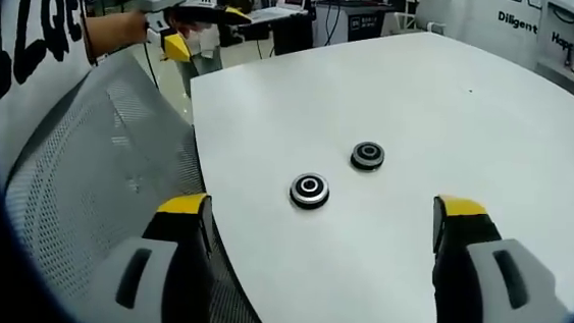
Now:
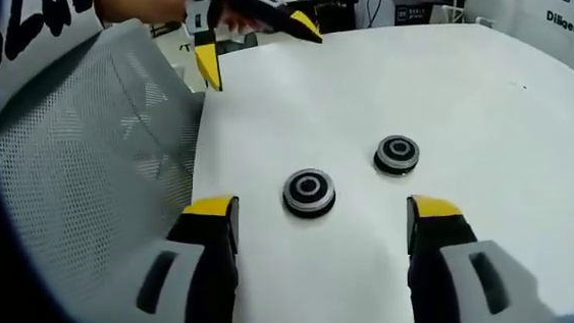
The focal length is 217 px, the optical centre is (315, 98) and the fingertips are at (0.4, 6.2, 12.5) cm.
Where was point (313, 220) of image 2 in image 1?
[314, 210]
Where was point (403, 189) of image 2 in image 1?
[375, 181]
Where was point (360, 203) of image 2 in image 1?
[345, 195]
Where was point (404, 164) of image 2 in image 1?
[373, 162]
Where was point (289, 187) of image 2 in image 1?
[295, 187]
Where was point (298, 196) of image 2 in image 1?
[303, 192]
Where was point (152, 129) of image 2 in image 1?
[148, 154]
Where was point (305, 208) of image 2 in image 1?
[309, 201]
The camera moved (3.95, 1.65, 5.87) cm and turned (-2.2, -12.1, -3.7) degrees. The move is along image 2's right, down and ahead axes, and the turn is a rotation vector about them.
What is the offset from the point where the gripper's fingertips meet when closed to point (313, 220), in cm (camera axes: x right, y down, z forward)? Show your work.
Match in image 1: (314, 210)
Lens distortion: significant, but it mostly cancels in the depth
With the camera's turn undone = (314, 210) rotated by (2.2, 12.1, 3.7) degrees = (353, 203)
Shift in x = 353 - 313 = 40 px
Pixels from centre = 353 - 315 = 38 px
Depth = (focal length * move right - pixels from centre * move ahead) / shift = (217 * 3.95 - 38 * 5.87) / 40 = (857.15 - 223.06) / 40 = 634.09 / 40 = 15.9 cm
Right of the camera ≈ -0.2 cm
Down from the camera ≈ 10.2 cm
From the fingertips = (right, down, depth) - fingertips = (-0.2, 10.2, 15.9) - (0.4, 6.2, 12.5) = (-0.6, 4.0, 3.4) cm
Between the fingers? no
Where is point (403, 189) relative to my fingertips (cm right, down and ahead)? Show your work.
Match in image 1: (375, 181)
Lens distortion: too large to triangulate
Estimated depth ≈ 17.4 cm
Right of the camera ≈ 8.0 cm
Down from the camera ≈ 8.3 cm
From the fingertips = (right, down, depth) - fingertips = (8.0, 8.3, 17.4) - (0.4, 6.2, 12.5) = (7.6, 2.1, 4.9) cm
Between the fingers? no
